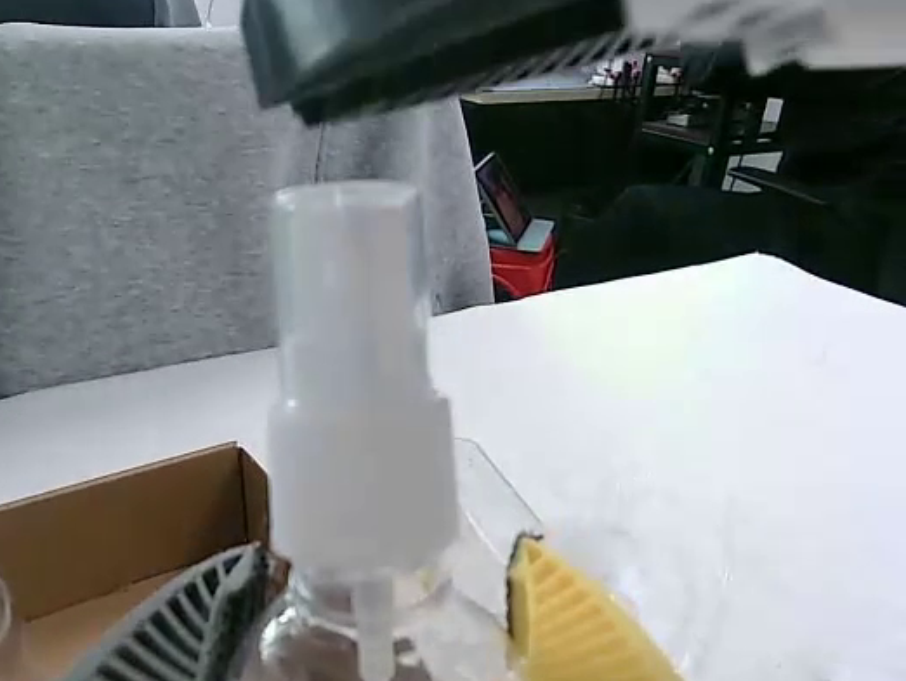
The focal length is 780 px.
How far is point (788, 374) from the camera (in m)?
0.474
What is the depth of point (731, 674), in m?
0.275
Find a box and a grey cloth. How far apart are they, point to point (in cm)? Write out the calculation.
Box: pixel (82, 551), depth ≈ 29.9 cm
Grey cloth: pixel (40, 198), depth ≈ 40.8 cm
Gap in the image plane ≈ 17.3 cm
Depth gap = 40.8 - 29.9 = 10.9 cm
Straight-line distance = √(gap in the image plane² + depth gap²) = √(17.3² + 10.9²) = 20.4 cm
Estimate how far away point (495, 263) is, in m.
1.571
